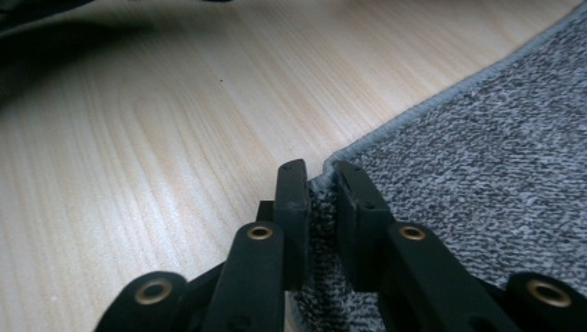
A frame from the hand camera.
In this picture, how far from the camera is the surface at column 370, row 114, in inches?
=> approximately 5.3 in
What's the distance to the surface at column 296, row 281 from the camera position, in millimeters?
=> approximately 73 mm
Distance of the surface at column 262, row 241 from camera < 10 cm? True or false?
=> true
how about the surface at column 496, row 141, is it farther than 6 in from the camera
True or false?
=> false
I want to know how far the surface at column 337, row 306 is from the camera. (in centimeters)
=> approximately 8.2 cm
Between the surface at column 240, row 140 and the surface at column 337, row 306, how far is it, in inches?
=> approximately 3.0 in
